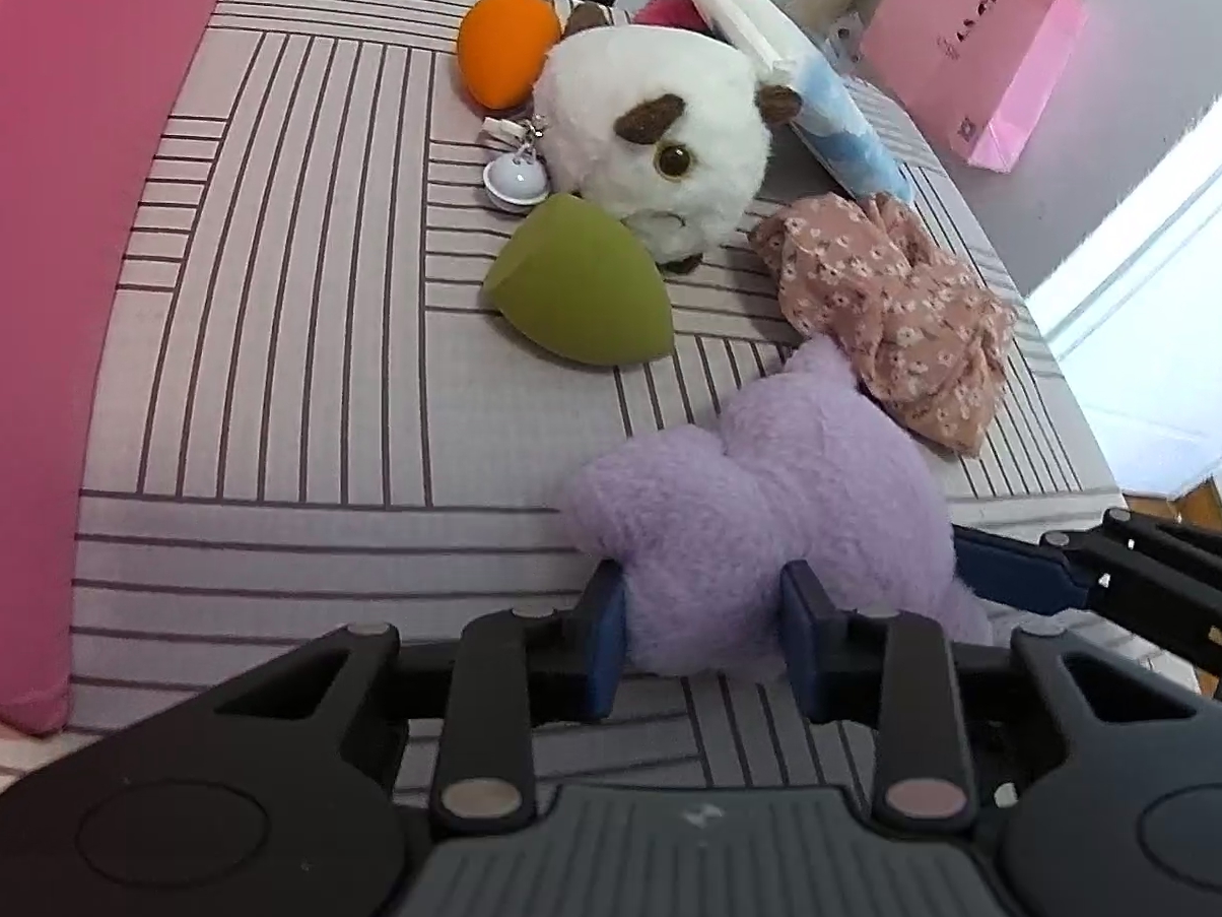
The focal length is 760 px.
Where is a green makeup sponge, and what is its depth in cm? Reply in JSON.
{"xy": [584, 285], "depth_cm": 19.3}
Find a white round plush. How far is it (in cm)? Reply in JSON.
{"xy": [665, 133], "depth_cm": 19.3}
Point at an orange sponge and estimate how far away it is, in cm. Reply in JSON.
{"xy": [507, 47], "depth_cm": 24.1}
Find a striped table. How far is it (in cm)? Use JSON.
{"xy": [310, 428], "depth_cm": 16.5}
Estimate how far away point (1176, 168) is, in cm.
69.5
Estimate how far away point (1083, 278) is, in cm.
84.1
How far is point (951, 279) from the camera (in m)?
0.255
